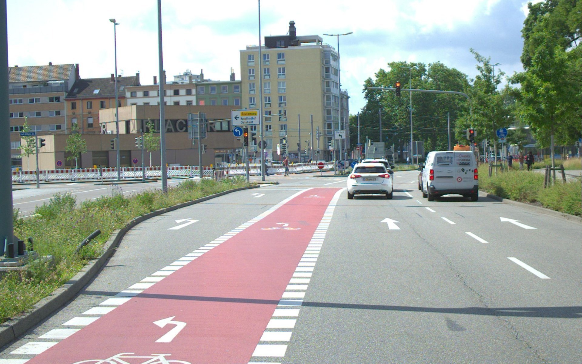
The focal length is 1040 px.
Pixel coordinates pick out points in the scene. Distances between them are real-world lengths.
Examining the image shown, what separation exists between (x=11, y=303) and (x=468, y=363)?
4.03m

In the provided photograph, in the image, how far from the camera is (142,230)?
22.8 meters

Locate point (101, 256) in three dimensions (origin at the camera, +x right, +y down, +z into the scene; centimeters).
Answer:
(-267, 110, 1477)

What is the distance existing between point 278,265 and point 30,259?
403 centimetres

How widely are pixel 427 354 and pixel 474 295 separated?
12.3ft

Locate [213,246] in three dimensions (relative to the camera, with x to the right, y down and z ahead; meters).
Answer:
(-1.34, 1.20, 18.46)

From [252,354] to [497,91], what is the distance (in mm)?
40467

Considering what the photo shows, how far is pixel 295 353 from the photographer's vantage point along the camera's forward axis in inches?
323

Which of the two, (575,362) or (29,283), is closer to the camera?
(575,362)

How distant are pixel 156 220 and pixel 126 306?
15.7 meters

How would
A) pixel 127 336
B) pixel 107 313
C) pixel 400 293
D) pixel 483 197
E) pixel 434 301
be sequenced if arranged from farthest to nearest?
pixel 483 197
pixel 400 293
pixel 434 301
pixel 107 313
pixel 127 336

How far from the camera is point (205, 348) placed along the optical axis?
8418mm

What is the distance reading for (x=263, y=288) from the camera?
1231cm

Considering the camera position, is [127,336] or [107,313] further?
[107,313]

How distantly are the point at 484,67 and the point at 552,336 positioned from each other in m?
39.3

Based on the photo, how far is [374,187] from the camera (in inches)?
1600

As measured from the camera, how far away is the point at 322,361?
7865 mm

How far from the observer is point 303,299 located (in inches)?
448

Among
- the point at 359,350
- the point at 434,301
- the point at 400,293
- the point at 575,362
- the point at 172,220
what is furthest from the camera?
the point at 172,220

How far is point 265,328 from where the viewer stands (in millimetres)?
9457

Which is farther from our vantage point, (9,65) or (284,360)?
(9,65)

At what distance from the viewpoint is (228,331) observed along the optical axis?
30.0 ft

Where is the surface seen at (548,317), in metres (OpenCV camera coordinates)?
(2.52, 1.34, 10.08)
